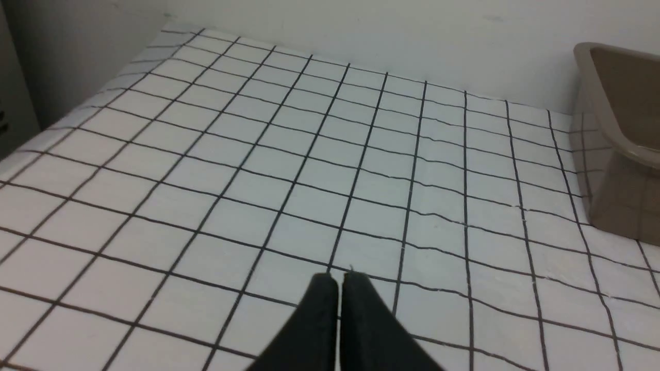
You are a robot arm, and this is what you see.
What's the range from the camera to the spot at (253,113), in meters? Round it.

0.45 meters

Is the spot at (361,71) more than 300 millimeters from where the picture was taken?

Yes

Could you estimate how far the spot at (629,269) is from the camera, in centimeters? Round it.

35 centimeters

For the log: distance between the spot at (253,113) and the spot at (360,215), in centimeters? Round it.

17 centimeters

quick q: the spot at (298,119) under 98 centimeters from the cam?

Yes

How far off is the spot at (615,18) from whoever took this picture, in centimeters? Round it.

48 centimeters

